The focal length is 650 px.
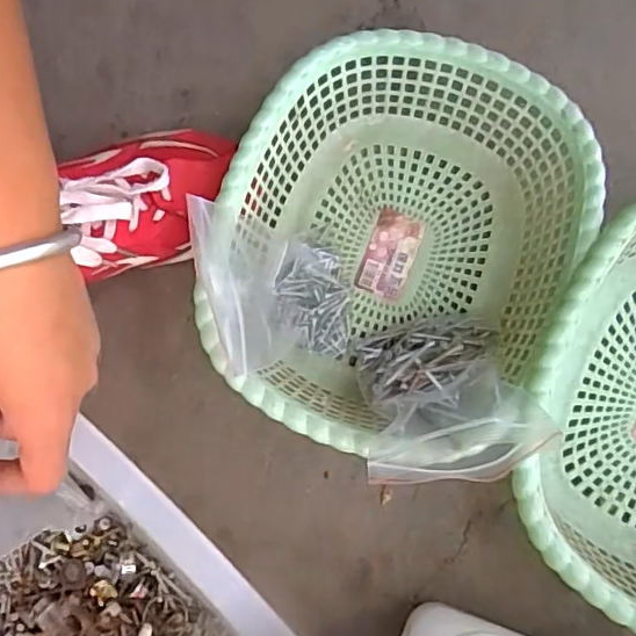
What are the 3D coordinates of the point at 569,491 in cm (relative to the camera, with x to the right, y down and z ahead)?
(17.1, 11.8, 44.4)

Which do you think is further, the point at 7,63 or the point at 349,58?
the point at 349,58

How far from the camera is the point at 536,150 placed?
1.462 feet

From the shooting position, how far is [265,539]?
1.465 ft

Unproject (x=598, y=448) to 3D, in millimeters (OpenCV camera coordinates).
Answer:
(193, 90, 447)

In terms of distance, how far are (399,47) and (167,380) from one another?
11.02 inches

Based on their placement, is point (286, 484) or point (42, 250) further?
point (286, 484)

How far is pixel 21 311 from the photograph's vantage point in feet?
0.814

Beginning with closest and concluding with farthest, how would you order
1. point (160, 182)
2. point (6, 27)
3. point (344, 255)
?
1. point (6, 27)
2. point (160, 182)
3. point (344, 255)

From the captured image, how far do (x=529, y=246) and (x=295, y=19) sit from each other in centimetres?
25.6

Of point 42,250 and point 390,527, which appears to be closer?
point 42,250

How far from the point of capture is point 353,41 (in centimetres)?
42.2

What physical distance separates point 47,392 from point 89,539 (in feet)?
0.682

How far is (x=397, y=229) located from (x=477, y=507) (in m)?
0.205

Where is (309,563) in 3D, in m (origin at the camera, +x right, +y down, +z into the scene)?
(-0.006, 0.166, 0.443)

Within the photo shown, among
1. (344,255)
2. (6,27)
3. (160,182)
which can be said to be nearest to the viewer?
(6,27)

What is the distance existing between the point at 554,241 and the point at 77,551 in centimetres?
37.7

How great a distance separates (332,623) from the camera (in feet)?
1.422

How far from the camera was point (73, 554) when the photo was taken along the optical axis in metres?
0.428

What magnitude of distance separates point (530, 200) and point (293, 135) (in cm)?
17.6

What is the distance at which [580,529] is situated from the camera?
43.9 cm

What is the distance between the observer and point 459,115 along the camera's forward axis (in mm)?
468

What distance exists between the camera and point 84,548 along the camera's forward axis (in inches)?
16.90
